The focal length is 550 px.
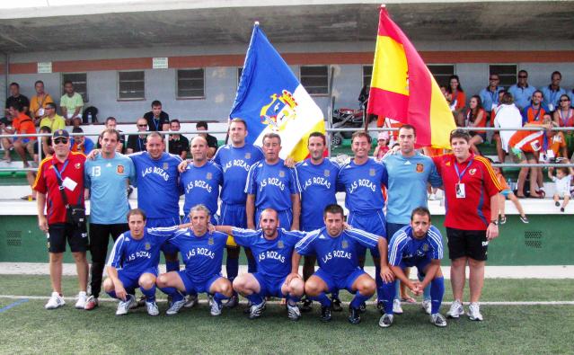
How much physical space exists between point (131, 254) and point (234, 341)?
5.25ft

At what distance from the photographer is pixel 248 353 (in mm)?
4328

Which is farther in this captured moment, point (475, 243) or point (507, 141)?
point (507, 141)

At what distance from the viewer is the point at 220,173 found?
235 inches

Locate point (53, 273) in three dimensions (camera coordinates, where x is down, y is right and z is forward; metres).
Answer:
(1.03, -2.50, 5.89)

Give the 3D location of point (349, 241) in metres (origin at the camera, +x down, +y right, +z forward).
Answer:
(0.61, 0.60, 5.30)

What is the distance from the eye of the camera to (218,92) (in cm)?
1373

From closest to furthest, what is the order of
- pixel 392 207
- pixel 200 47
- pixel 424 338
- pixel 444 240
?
pixel 424 338, pixel 392 207, pixel 444 240, pixel 200 47

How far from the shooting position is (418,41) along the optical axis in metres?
13.0

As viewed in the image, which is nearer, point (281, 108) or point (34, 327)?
point (34, 327)

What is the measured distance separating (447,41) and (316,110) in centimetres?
783

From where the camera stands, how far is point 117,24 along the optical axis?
467 inches

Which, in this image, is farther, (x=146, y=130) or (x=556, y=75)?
(x=556, y=75)

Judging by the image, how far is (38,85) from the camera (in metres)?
13.2

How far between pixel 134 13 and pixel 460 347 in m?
9.27

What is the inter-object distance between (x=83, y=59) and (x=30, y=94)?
5.48 ft

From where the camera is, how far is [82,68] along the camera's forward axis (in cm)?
1405

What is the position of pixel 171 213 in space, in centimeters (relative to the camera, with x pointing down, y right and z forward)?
(39, -127, 603)

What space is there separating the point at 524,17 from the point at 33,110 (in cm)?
1122

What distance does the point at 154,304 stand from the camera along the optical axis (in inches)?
220

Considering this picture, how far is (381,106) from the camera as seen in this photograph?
6.13 metres

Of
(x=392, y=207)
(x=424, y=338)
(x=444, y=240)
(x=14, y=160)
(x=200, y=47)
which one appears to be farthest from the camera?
(x=200, y=47)

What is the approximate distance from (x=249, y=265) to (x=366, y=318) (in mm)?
1361
